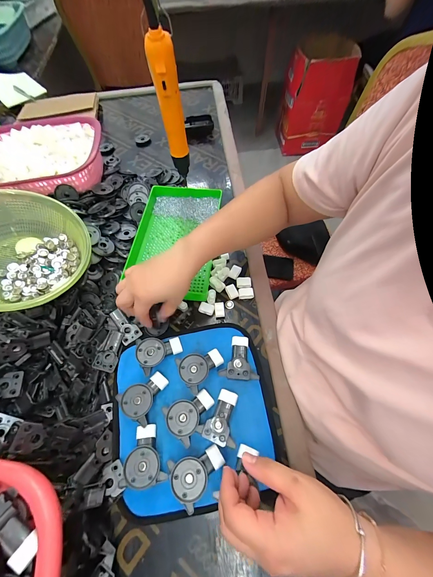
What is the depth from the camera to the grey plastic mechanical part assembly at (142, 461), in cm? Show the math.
Edges: (146, 425), (145, 488)
Real size across the line of sight ≈ 8.0 cm
Size in the image = √((146 - 145)² + (488 - 425)²) = 63 px
Focal length ≈ 240 px
Distance from the camera = focal length · real size / size in the image = 240 · 8.0 / 63 = 30.5 cm
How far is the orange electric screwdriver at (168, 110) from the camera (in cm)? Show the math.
Edges: (155, 30), (184, 177)
Real size across the line of sight ≈ 23.7 cm
Size in the image = √((184 - 155)² + (177 - 30)²) = 150 px
Distance from the camera = focal length · real size / size in the image = 240 · 23.7 / 150 = 37.9 cm
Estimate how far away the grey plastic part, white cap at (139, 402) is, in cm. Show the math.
Edges: (158, 371), (132, 420)
Real size across the line of sight ≈ 7.7 cm
Size in the image = √((158 - 132)² + (420 - 371)²) = 55 px
Distance from the camera = focal length · real size / size in the image = 240 · 7.7 / 55 = 33.6 cm
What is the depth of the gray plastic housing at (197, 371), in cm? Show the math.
Edges: (182, 380), (218, 351)
Real size across the line of sight ≈ 6.8 cm
Size in the image = √((218 - 182)² + (380 - 351)²) = 46 px
Distance from the camera = focal length · real size / size in the image = 240 · 6.8 / 46 = 35.5 cm
